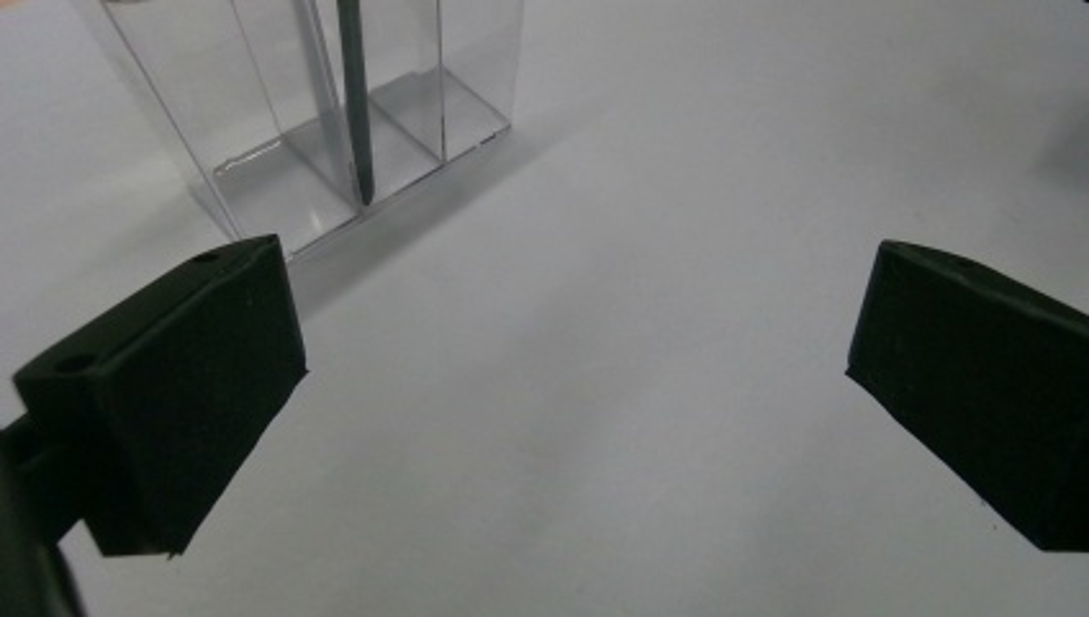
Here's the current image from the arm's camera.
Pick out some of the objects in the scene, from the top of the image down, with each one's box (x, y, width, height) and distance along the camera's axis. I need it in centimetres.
- clear plastic organizer: [82, 0, 439, 255], 16.3 cm
- dark green pen: [336, 0, 39, 206], 19.7 cm

